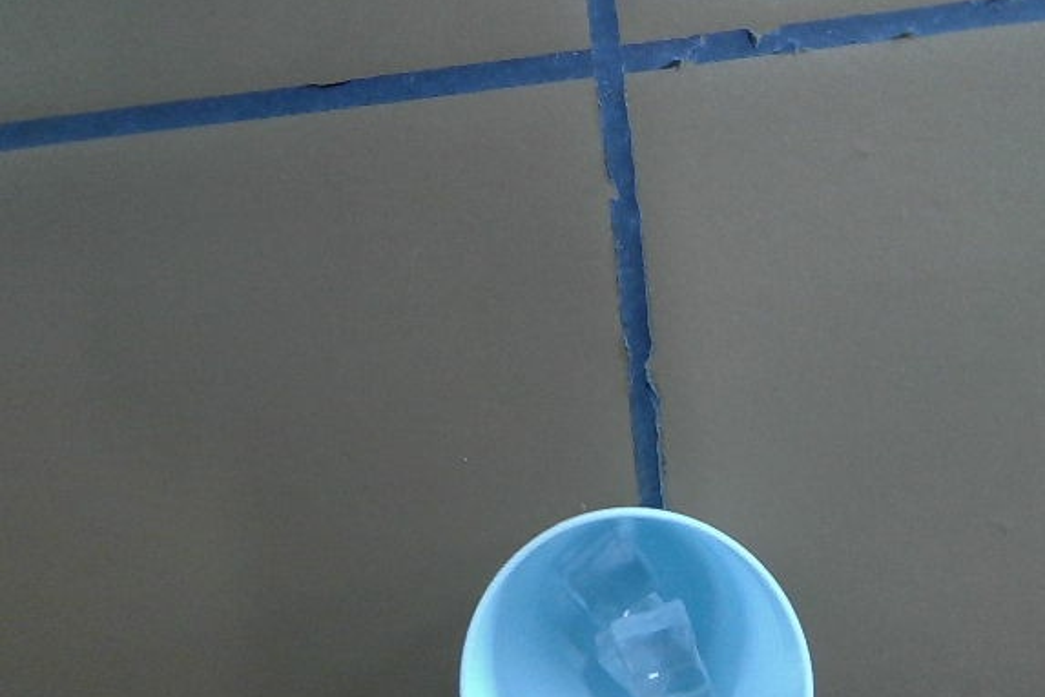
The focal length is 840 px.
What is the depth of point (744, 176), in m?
0.278
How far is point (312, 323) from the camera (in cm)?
28.3
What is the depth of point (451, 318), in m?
0.280
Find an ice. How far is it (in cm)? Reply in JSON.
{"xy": [646, 650], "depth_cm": 25.8}
